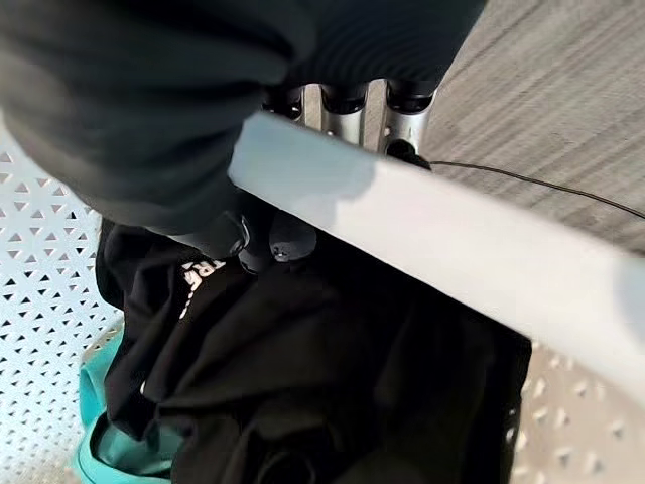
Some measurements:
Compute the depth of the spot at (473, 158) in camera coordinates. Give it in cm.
roughly 63.6 centimetres
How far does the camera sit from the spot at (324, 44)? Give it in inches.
roughly 2.5 inches
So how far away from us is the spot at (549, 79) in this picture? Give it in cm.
roughly 55.6 centimetres
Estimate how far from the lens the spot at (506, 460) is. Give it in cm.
roughly 8.9 centimetres
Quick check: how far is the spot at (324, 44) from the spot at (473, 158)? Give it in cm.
roughly 67.8 centimetres
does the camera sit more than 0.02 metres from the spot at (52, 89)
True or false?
true
